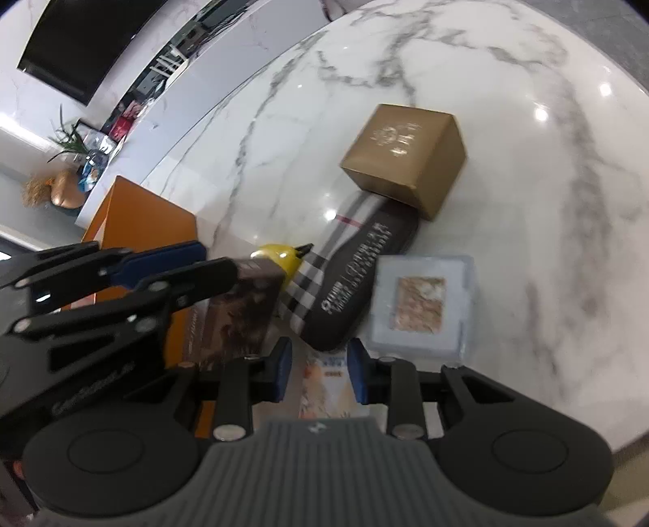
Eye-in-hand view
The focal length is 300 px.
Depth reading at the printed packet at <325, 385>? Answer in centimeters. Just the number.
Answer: 17.3
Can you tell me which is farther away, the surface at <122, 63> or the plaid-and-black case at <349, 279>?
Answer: surface at <122, 63>
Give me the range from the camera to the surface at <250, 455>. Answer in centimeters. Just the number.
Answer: 4.8
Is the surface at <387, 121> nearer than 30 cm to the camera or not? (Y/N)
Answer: Y
